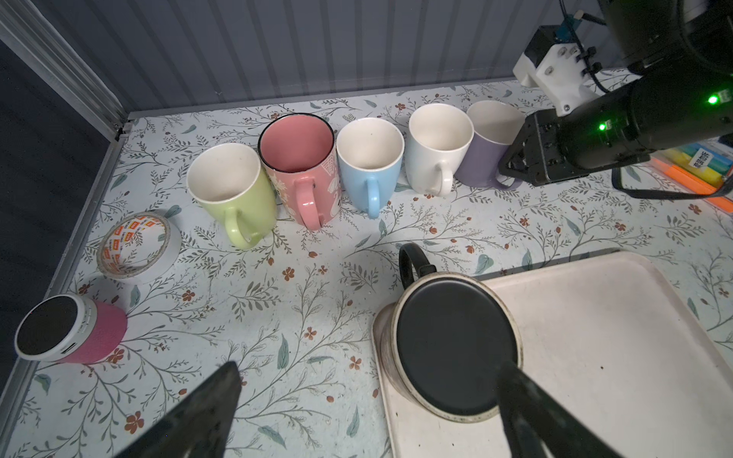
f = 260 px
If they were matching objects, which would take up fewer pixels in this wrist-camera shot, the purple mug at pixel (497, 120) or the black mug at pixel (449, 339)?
The purple mug
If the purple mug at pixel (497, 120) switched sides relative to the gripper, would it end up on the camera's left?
Yes
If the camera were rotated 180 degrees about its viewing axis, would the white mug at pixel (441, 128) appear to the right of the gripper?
No
